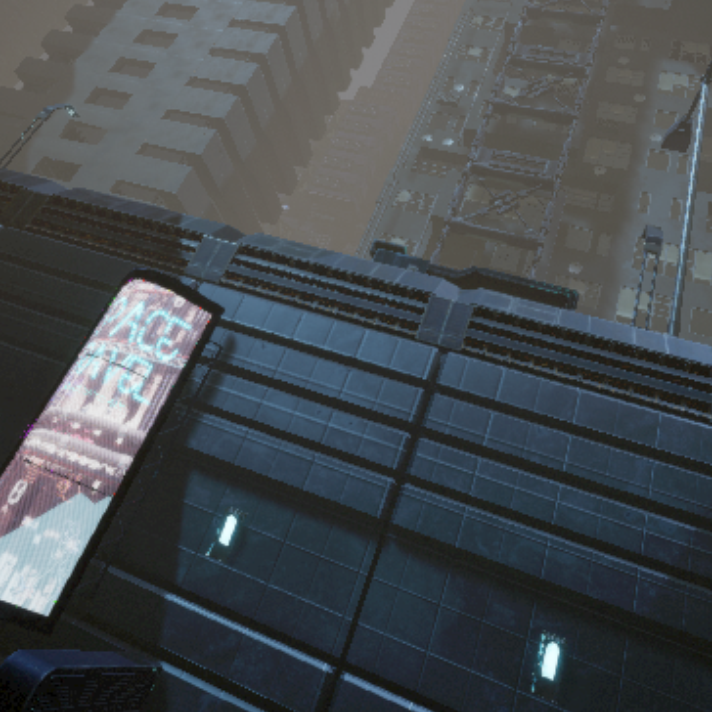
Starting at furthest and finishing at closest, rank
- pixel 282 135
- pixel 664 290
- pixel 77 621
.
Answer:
1. pixel 282 135
2. pixel 664 290
3. pixel 77 621

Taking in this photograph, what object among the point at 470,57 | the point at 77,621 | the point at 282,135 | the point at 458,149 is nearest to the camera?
the point at 77,621

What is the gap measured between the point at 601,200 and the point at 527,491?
80.8 feet

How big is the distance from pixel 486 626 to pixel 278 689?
3565mm

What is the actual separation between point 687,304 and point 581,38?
17.0m

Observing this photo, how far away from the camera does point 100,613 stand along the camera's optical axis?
1219 centimetres

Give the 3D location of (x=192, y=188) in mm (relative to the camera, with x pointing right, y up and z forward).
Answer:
(-9610, 9975, 36054)

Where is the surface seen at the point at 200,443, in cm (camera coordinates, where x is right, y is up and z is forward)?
(-312, -165, 1319)

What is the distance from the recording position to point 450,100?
34385mm

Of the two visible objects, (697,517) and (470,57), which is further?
(470,57)

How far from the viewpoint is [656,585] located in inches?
435

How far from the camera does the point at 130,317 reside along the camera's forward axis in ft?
48.1

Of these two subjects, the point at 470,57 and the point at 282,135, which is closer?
the point at 470,57

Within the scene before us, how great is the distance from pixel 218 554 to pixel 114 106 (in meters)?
35.9

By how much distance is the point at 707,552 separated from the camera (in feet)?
36.5

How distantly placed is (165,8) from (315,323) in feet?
131

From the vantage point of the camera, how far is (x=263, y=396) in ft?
44.0

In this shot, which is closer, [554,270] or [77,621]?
[77,621]

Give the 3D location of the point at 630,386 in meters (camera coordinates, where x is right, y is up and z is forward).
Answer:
(5.61, -0.54, 12.85)

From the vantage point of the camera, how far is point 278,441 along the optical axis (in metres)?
13.0

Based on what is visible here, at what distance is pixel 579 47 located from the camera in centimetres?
3320

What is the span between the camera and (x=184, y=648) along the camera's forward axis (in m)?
11.8

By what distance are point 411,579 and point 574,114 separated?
85.1 ft
